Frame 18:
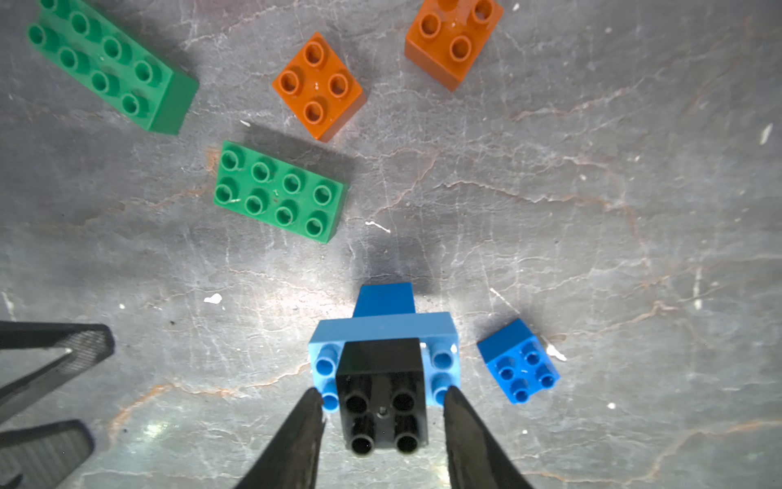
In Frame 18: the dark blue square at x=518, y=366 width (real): 31 millimetres
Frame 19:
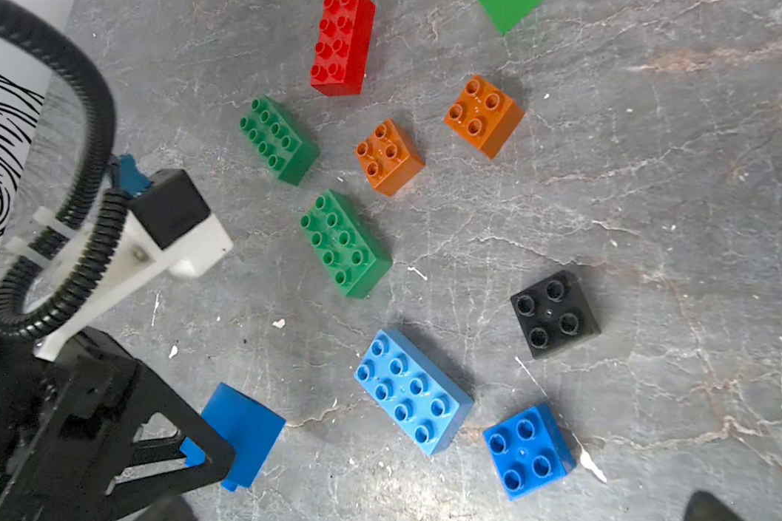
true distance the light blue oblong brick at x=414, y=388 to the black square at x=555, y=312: 87 millimetres
